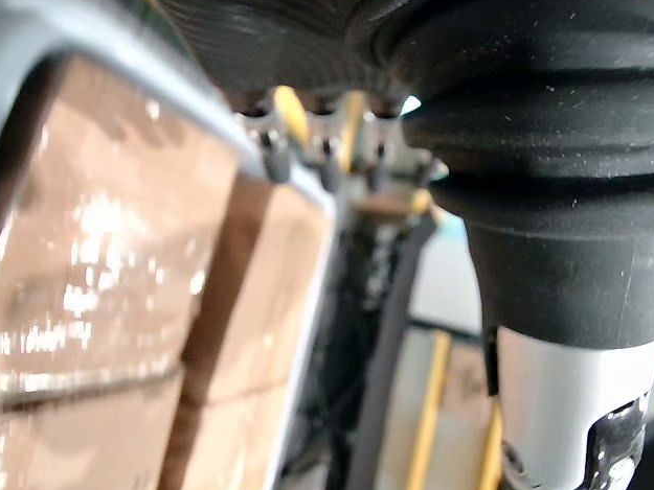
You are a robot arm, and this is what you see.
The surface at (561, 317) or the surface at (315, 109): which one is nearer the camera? surface at (561, 317)
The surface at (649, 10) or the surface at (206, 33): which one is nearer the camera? surface at (649, 10)
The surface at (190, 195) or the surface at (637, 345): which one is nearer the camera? surface at (637, 345)
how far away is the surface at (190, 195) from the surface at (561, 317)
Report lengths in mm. 262
